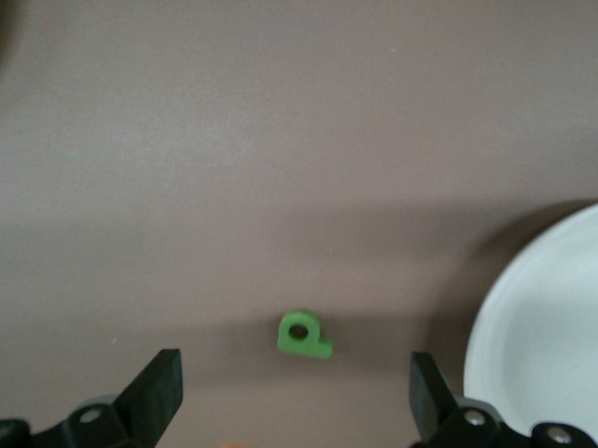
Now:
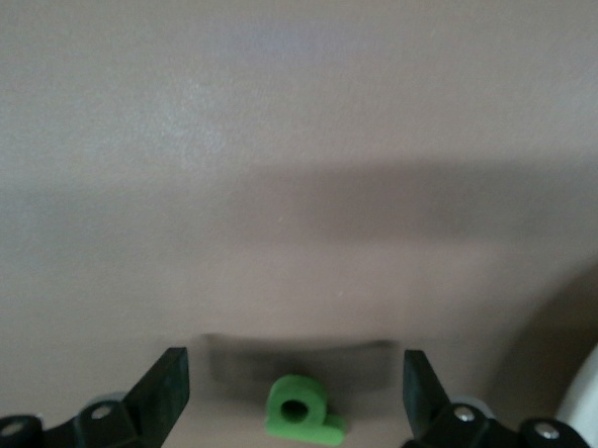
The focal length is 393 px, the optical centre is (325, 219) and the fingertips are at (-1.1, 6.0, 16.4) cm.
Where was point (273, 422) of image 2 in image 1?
[284, 339]
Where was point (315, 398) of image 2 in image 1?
[313, 324]
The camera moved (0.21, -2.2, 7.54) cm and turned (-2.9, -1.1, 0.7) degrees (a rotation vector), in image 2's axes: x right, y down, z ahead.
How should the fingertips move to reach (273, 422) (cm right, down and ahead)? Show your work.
Match in image 1: (284, 339)
Lens distortion: small
With the camera's turn undone = (284, 339) rotated by (2.9, 1.1, -0.7) degrees = (293, 318)
Disparity in y = 318 − 422 = -104 px
Pixels from centre = 318 − 219 = 99 px
Depth = (focal length × move down − pixels from centre × move ahead) / disparity = (393 × (-2.2) − 99 × 7.54) / (-104) = (-864.6 − 746.46) / (-104) = -1611.06 / (-104) = 15.5 cm
Right of the camera = (x − centre x) × depth / focal length = (273 − 325) × 15.5 / 393 = -2.1 cm
Down from the camera = (y − centre y) × depth / focal length = (422 − 219) × 15.5 / 393 = 8.0 cm
From the fingertips = (right, down, depth) − fingertips = (-2.1, 8.0, 15.5) − (-1.1, 6.0, 16.4) = (-1.0, 2.0, -0.9) cm
Is that point where the fingertips would close? no
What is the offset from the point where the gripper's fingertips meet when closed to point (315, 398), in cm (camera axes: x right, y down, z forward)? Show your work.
Match in image 1: (313, 324)
Lens distortion: small
With the camera's turn undone = (313, 324) rotated by (2.9, 1.1, -0.7) degrees = (322, 303)
Disparity in y = 303 − 398 = -95 px
Pixels from centre = 303 − 219 = 84 px
Depth = (focal length × move down − pixels from centre × move ahead) / disparity = (393 × (-2.2) − 84 × 7.54) / (-95) = (-864.6 − 633.36) / (-95) = -1497.96 / (-95) = 15.8 cm
Right of the camera = (x − centre x) × depth / focal length = (315 − 325) × 15.8 / 393 = -0.4 cm
Down from the camera = (y − centre y) × depth / focal length = (398 − 219) × 15.8 / 393 = 7.2 cm
From the fingertips = (right, down, depth) − fingertips = (-0.4, 7.2, 15.8) − (-1.1, 6.0, 16.4) = (0.7, 1.2, -0.6) cm
Is that point where the fingertips would close? maybe
